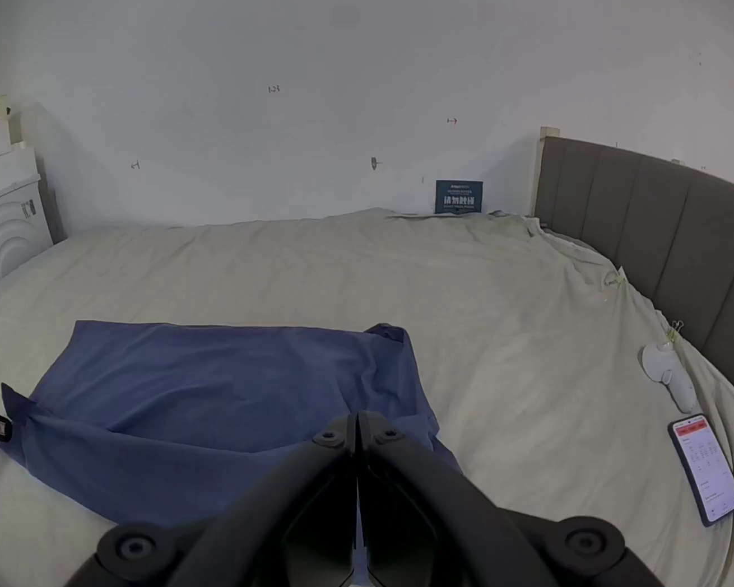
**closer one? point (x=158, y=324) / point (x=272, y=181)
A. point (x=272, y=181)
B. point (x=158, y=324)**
B. point (x=158, y=324)

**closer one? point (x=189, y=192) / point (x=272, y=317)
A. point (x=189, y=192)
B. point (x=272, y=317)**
B. point (x=272, y=317)

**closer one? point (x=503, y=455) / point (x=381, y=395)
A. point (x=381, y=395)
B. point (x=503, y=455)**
B. point (x=503, y=455)

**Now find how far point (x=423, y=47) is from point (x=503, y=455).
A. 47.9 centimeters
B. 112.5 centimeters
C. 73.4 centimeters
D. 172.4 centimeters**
B. 112.5 centimeters

